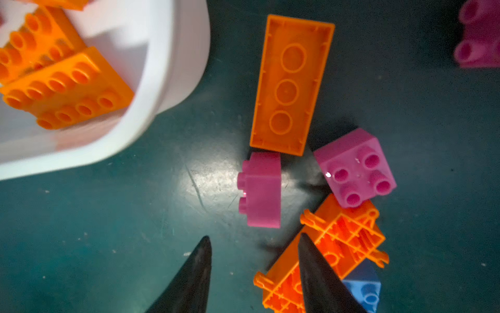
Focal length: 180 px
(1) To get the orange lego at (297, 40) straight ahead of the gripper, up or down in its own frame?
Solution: Up.
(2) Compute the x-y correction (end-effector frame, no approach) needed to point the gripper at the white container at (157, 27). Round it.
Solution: Left: 0.02 metres, up: 0.09 metres.
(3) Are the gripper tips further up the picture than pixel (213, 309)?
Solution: Yes.
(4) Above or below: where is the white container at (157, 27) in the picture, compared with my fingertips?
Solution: Above.
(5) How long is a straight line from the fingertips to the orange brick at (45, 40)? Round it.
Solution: Roughly 0.16 metres.
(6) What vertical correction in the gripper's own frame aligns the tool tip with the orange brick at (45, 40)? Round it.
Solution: Up: 0.09 metres.
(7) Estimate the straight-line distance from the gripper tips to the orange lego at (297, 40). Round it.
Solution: Roughly 0.10 metres.
